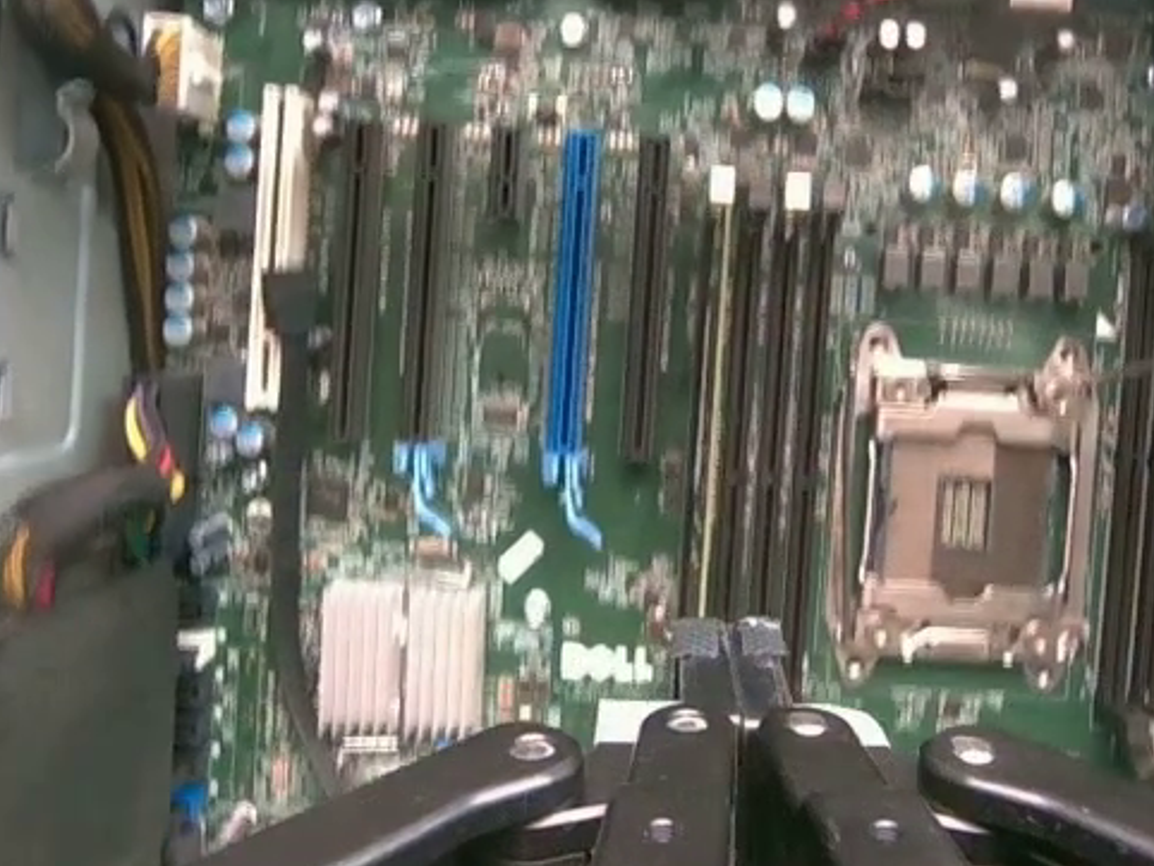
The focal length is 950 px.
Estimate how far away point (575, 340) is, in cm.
26.3
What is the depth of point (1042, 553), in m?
0.27
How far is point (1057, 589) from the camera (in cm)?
27.3
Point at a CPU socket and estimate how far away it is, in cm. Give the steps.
Pixel: (968, 496)
Edges: (954, 664), (971, 368)
Apparent span = sqrt((971 - 954)**2 + (664 - 368)**2) = 296 px
Real span ~ 8.6 cm
Distance from the camera = focal length * real span / apparent span = 950 * 8.6 / 296 = 27.6 cm
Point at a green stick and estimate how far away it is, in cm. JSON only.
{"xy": [714, 424], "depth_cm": 27.1}
